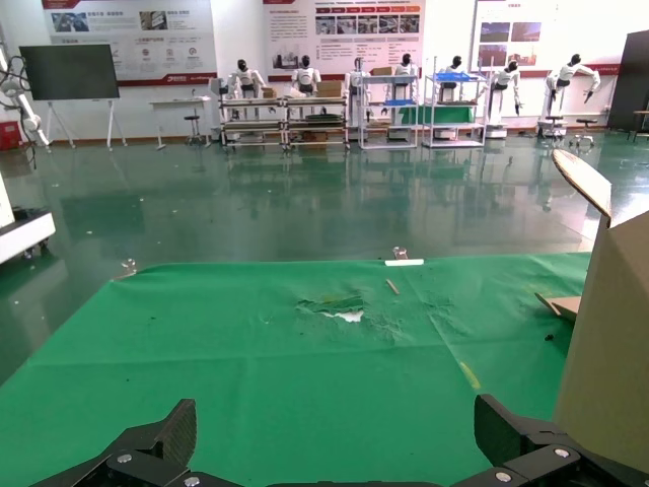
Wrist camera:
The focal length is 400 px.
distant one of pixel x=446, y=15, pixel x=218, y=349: pixel x=446, y=15
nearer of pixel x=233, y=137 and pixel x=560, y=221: pixel x=560, y=221
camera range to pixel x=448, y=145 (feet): 17
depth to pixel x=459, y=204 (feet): 10
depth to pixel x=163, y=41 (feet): 17
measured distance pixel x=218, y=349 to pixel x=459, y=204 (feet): 10
